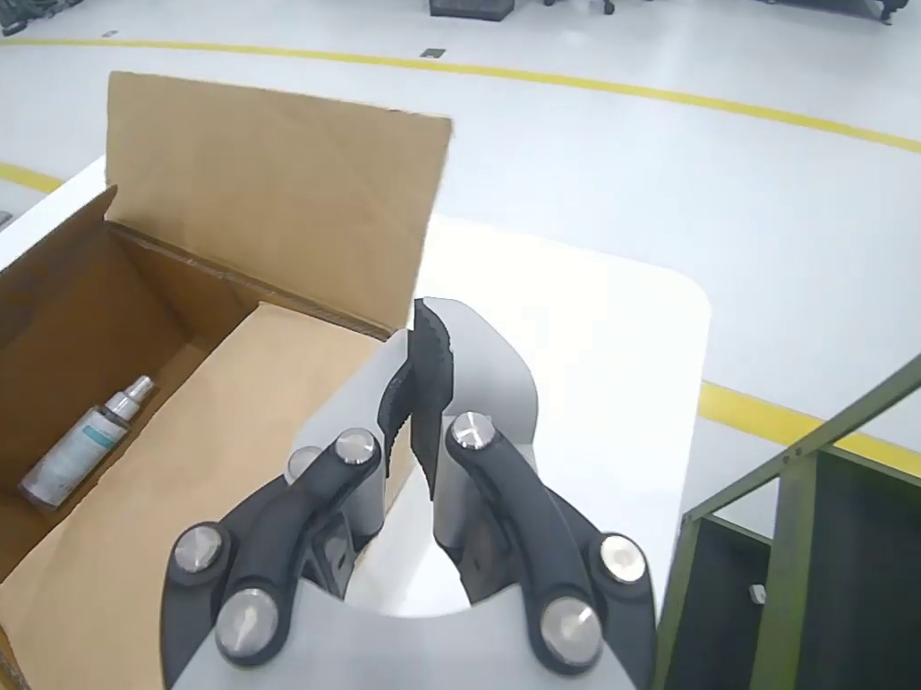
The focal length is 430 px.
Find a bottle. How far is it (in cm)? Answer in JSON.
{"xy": [95, 436], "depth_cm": 39.0}
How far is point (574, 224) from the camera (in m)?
1.40
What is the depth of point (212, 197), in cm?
30.2
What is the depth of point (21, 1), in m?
3.62
